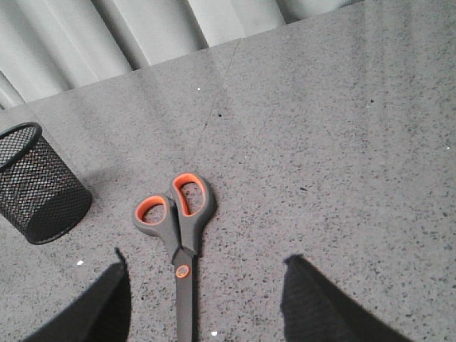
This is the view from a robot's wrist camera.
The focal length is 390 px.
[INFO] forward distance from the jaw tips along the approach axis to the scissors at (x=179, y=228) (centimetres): 20
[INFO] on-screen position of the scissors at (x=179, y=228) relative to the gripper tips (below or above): above
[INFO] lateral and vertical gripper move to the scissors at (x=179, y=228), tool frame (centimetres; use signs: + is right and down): -2, 8
